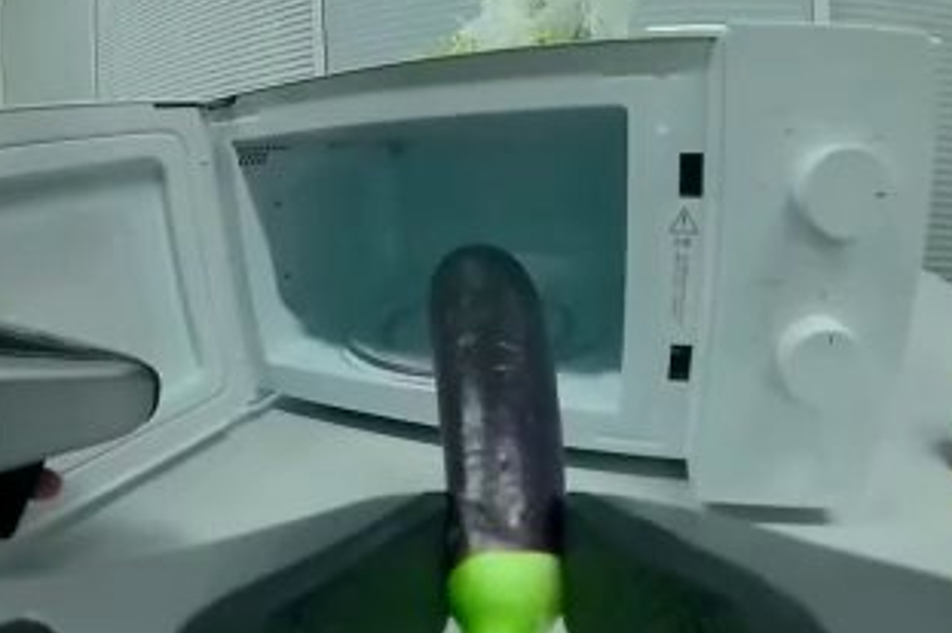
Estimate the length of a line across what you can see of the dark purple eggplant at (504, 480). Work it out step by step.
Real size ≈ 3.0 cm
Edge pixels: (447, 484), (563, 476)
Apparent size = sqrt((563 - 447)^2 + (484 - 476)^2) = 116 px
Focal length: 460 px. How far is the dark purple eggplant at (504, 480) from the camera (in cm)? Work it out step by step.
Depth = focal length * real size / apparent size = 460 * 3.0 / 116 = 11.9 cm
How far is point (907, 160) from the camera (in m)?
0.155
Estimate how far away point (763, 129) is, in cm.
17.9
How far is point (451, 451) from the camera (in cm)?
11.6
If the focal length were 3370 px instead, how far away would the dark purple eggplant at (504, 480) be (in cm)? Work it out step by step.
Depth = focal length * real size / apparent size = 3370 * 3.0 / 116 = 87.2 cm
